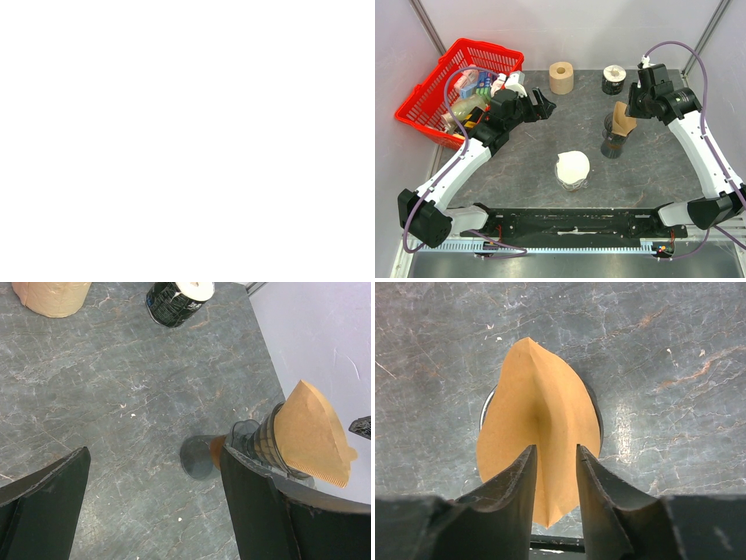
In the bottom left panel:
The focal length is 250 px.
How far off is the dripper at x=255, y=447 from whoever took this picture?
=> Approximately 0.349 m
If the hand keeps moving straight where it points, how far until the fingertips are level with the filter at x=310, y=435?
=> Approximately 0.090 m
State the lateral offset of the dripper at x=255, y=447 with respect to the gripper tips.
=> Right by 0.139 m
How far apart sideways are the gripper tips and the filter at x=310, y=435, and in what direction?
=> Right by 0.181 m
